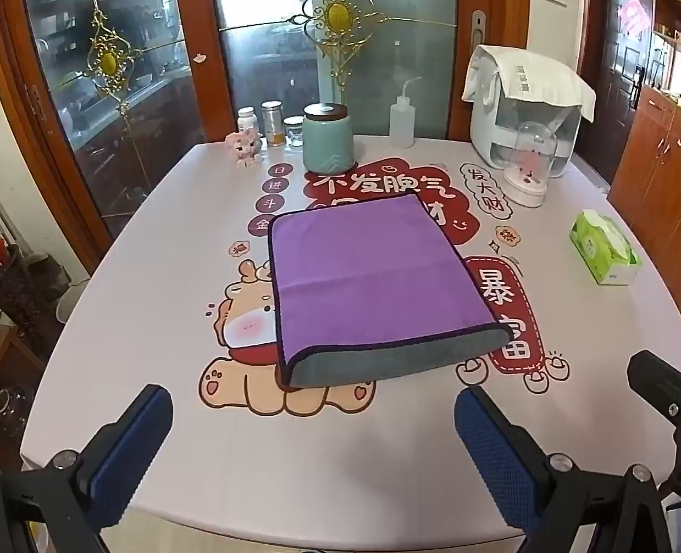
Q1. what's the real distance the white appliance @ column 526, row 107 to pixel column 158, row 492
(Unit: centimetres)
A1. 94.4

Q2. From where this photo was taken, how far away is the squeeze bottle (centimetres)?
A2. 75.2

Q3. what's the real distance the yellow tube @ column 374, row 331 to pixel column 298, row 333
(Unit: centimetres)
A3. no yellow tube visible

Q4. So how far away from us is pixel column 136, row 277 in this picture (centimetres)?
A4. 49.5

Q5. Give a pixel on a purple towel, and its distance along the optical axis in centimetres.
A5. column 372, row 278, 48.2 cm

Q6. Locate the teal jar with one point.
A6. column 327, row 138

